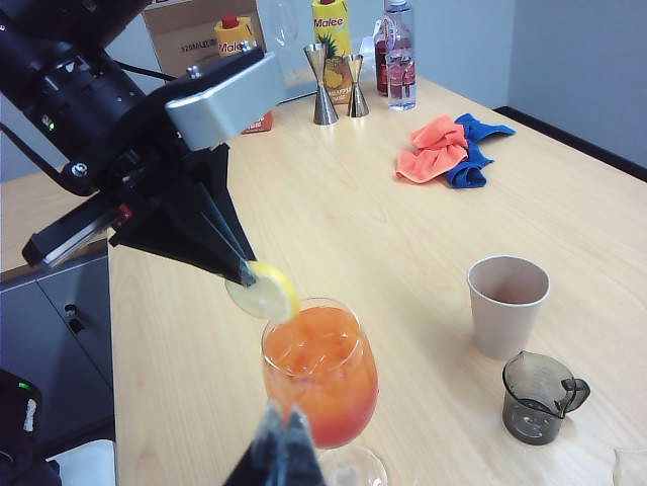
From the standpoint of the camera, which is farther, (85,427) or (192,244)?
(85,427)

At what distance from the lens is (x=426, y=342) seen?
52.3cm

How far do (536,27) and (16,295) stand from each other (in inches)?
94.29

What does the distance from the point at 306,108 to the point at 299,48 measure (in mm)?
258

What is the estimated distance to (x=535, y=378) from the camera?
0.43 metres

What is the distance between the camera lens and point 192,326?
1.955 feet

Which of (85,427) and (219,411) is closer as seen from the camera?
(219,411)

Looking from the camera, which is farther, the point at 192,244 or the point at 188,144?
the point at 192,244

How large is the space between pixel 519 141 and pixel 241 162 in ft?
1.79

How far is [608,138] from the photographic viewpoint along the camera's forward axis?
209.4 centimetres

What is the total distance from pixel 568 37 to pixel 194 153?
2327 millimetres

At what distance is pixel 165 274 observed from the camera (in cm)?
69.0

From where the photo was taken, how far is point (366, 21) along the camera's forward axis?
2.05 metres

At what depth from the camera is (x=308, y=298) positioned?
60.4 centimetres

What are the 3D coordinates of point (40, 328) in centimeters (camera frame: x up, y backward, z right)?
(-19.2, -102.0, -63.7)

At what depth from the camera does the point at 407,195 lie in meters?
0.77

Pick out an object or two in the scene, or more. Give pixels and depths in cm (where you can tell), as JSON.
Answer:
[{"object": "goblet", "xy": [320, 378], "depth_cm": 27.6}, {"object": "lemon slice", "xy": [265, 294], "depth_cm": 29.6}, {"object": "cup", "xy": [507, 302]}]

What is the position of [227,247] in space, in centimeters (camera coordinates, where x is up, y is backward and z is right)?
(-0.4, -28.1, -6.2)
